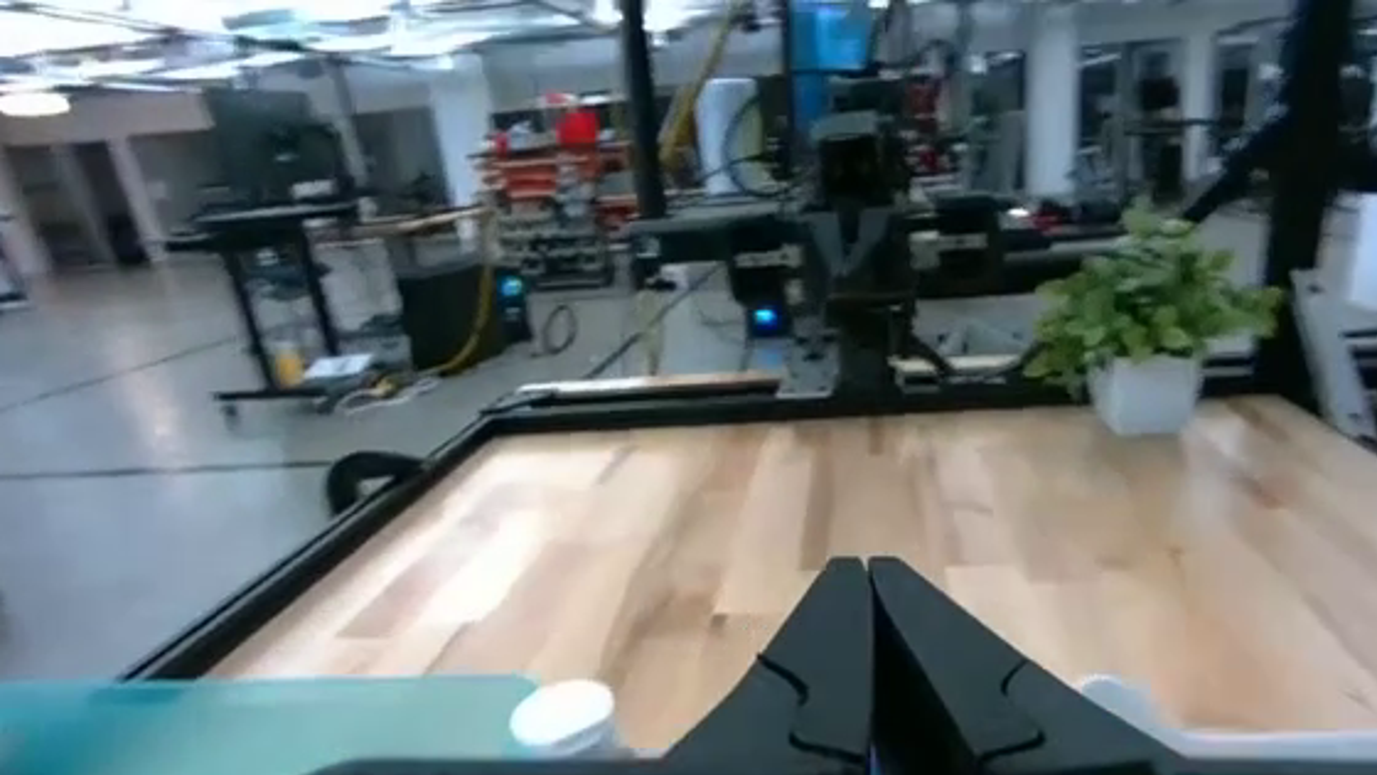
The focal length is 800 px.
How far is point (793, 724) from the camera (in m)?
0.063
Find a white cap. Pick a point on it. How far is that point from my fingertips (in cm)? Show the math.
Where the fingertips would meet: pixel (867, 589), depth ≈ 11.0 cm
White cap: pixel (566, 717), depth ≈ 21.4 cm
Ahead = object depth − fingertip depth = 21.4 − 11.0 = 10.4 cm
Right of the fingertips ≈ -7.1 cm
Down from the fingertips ≈ 5.3 cm
Straight-line distance = √(ahead² + right² + down²) = √(10.4² + (-7.1)² + 5.3²) = 13.7 cm
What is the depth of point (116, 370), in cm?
475.8
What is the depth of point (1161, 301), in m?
0.582
